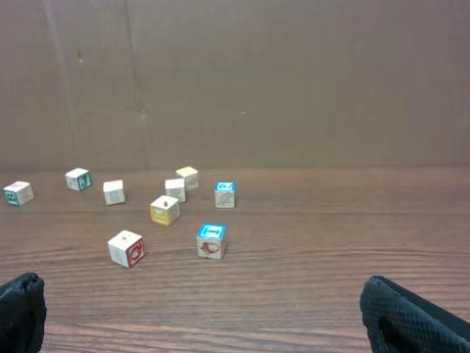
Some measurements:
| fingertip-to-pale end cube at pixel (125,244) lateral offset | Left: 4.0 inches |
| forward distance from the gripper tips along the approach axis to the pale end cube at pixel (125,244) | 9.3 inches |
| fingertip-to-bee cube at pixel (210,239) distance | 11.4 inches |
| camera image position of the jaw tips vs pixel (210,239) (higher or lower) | Lower |
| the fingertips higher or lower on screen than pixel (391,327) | Higher |
